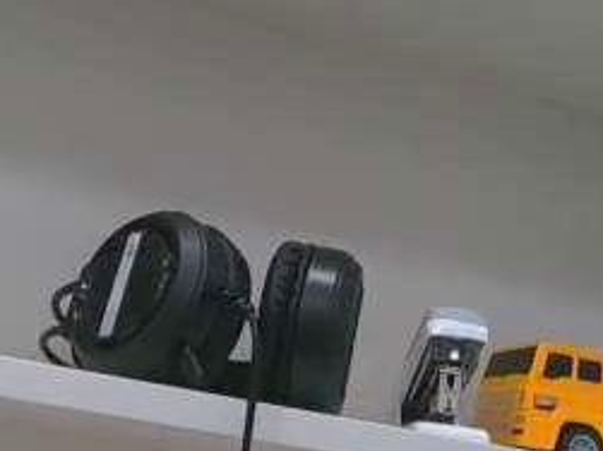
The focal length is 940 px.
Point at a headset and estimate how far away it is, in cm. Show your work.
Pixel: (159, 305)
Edges: (79, 280), (353, 331)
Span in the image = √((353 - 79)² + (331 - 280)²) = 279 px
Real span ≈ 14.8 cm
Depth = focal length · real span / span in the image = 940 · 14.8 / 279 = 49.9 cm
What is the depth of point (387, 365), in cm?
72.6
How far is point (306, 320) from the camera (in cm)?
48.1
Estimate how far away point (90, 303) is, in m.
0.500
